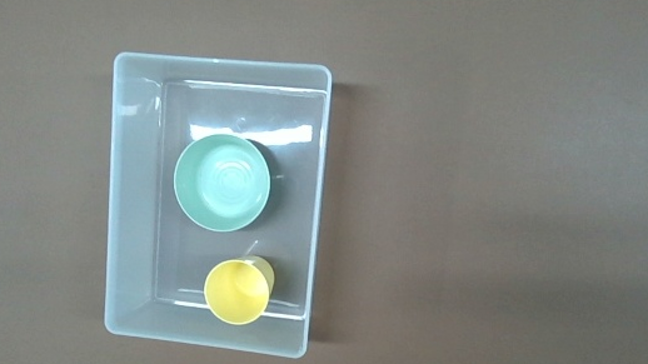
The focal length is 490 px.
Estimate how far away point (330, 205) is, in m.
0.625
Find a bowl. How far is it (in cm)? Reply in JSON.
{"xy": [220, 183], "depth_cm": 63.8}
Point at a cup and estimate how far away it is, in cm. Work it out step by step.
Position in the image: (239, 292)
Edges: (239, 258), (239, 324)
Size in the image = 324 - 258 = 66 px
True size: about 7.8 cm
Distance from the camera = focal length * true size / size in the image = 490 * 7.8 / 66 = 57.9 cm
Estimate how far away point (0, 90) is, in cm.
65.5
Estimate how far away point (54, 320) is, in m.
0.686
